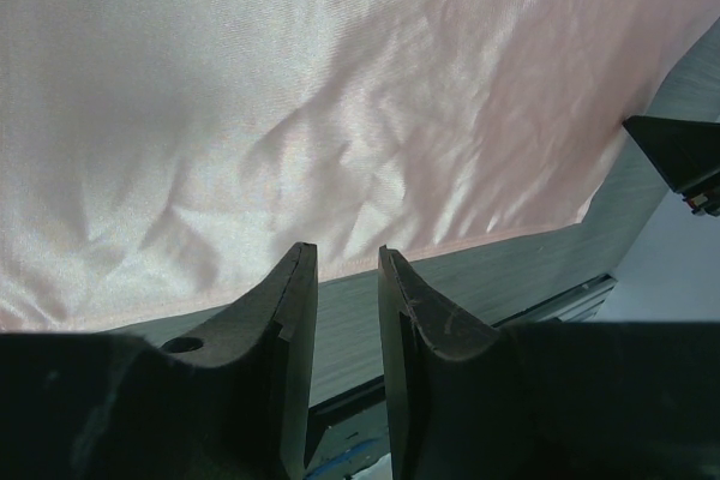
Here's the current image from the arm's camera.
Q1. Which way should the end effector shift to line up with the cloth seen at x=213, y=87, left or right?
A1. left

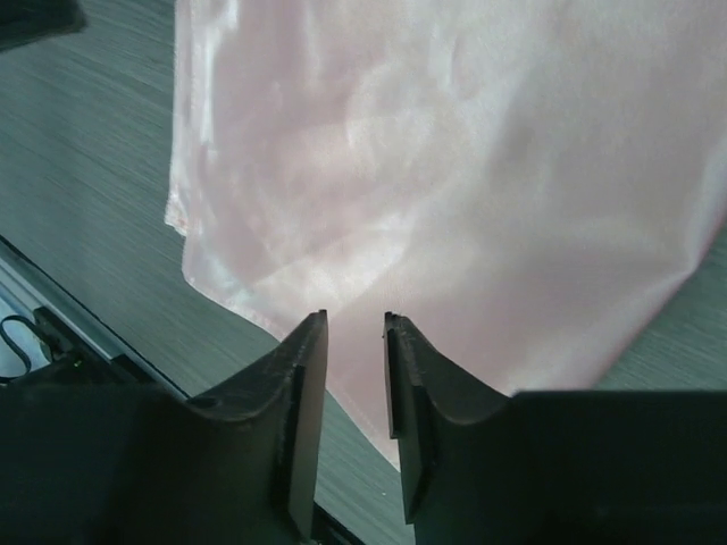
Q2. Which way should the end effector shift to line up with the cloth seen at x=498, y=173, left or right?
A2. right

